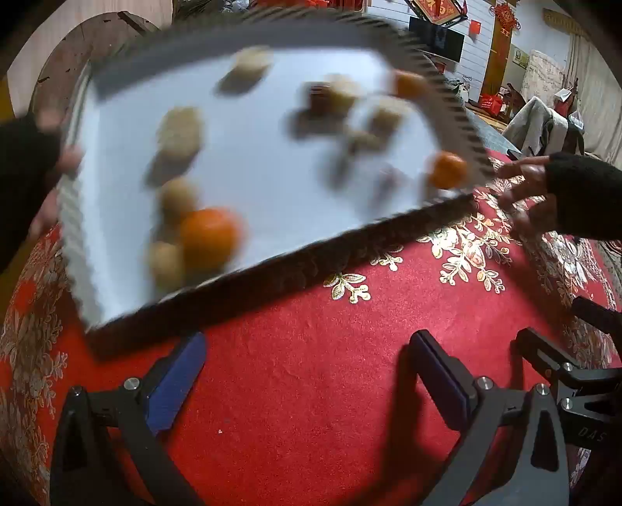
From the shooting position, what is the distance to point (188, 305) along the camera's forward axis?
0.125m

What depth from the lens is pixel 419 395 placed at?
95 millimetres

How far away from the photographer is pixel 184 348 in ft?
0.291

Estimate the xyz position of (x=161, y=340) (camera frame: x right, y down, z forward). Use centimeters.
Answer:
(-8.3, 4.4, 11.1)

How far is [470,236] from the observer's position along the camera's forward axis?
0.158 m

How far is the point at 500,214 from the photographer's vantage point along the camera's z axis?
6.98 inches

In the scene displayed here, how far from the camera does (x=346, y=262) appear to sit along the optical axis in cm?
14.3

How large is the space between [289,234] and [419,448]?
0.430 ft

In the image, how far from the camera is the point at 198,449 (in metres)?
0.079

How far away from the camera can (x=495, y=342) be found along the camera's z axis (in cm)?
10.7

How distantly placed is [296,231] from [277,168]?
39 mm

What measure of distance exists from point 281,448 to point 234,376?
4.2 centimetres

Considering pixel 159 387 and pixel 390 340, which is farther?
pixel 390 340

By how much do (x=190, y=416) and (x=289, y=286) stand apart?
8.9cm

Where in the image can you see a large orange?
(210, 238)

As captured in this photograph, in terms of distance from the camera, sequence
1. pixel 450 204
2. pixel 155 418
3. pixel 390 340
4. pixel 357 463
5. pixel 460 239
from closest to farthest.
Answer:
1. pixel 155 418
2. pixel 357 463
3. pixel 390 340
4. pixel 460 239
5. pixel 450 204

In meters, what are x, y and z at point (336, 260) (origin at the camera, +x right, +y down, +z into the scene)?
(0.017, -0.001, 0.144)

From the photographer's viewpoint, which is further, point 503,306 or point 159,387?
point 503,306
